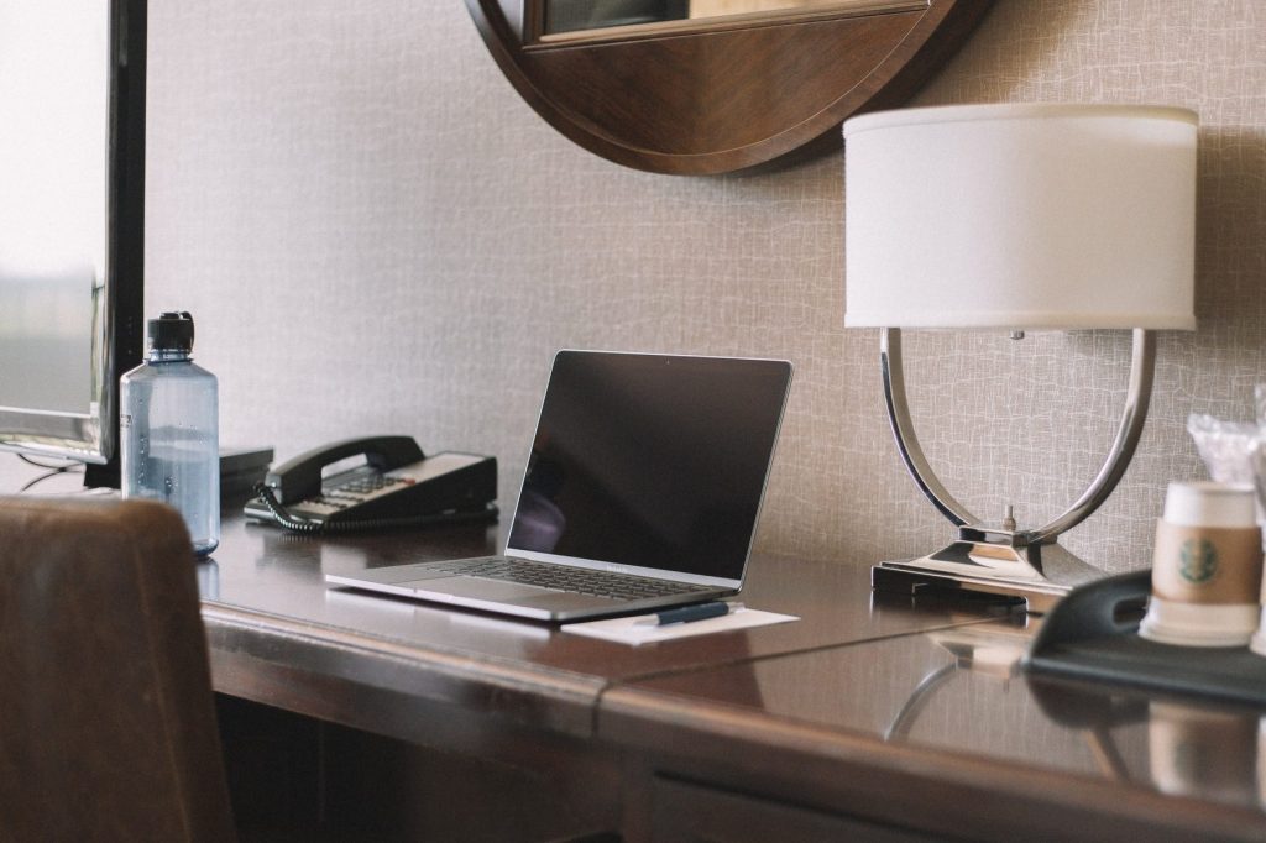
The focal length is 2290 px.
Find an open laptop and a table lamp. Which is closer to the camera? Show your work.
Open laptop: at (626, 491), depth ≈ 222.1 cm
Table lamp: at (1019, 275), depth ≈ 198.0 cm
Comparison: 198.0 < 222.1
Answer: table lamp
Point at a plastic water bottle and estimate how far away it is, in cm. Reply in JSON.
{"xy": [172, 429], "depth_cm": 240.9}
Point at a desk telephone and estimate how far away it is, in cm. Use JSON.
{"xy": [376, 487], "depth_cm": 257.1}
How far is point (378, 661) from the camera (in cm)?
189.6
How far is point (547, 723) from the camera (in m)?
1.789
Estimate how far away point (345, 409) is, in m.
2.939
